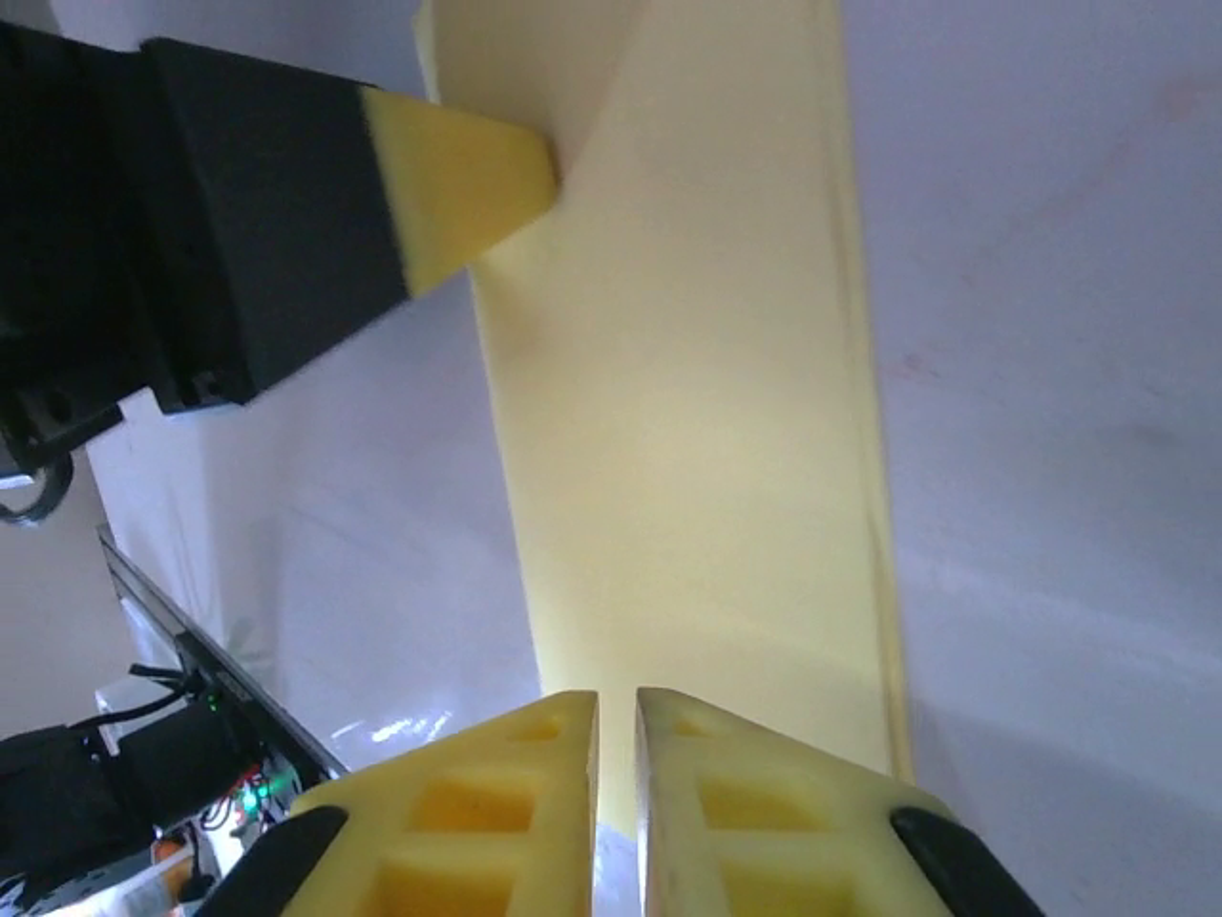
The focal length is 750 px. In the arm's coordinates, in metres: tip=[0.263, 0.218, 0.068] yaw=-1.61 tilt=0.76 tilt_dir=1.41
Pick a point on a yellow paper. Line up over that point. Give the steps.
Yellow paper: at (676, 323)
Spot straight below the gripper: (836, 563)
Error right in the picture ~ -0.036 m
Error up in the picture ~ 0.037 m
Picture right, in the arm's axes = (cos(yaw), sin(yaw)) = (cos(-1.61), sin(-1.61)) = (-0.039, -0.999)
Picture up, in the arm's axes = (-sin(yaw), cos(yaw)) = (0.999, -0.039)
Move = error right * picture right + error up * picture up = -0.036 * (-0.039, -0.999) + 0.037 * (0.999, -0.039) = (0.038, 0.035) m
Target = tip + move = (0.263, 0.218) + (0.038, 0.035) = (0.301, 0.253) m
Distance to move = sqrt(0.038**2 + 0.035**2) = 0.052 m
Lined up before the move (within 0.02 m)? 0.052 >= 0.02, so no
